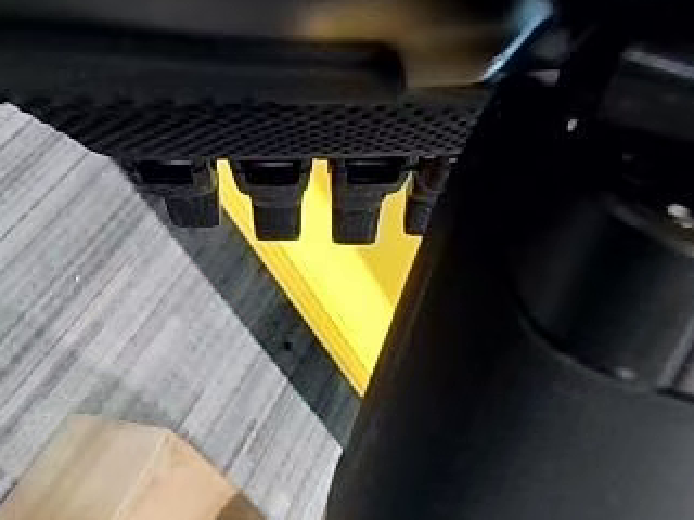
how far is the point at (211, 66) from the point at (417, 345) in real life
(in inches) Digits only. -> 1.4
Which is nearer to the camera, would you say: the point at (118, 354) or the point at (417, 345)? -> point at (417, 345)
Please identify which of the point at (285, 443) and the point at (211, 66) is nearest the camera. -> point at (211, 66)
Compare the point at (144, 417) with the point at (437, 150): which one is closer to the camera? -> point at (437, 150)
Along the viewing direction, how far away is the point at (478, 449)? (in inches) Digits only. -> 2.7
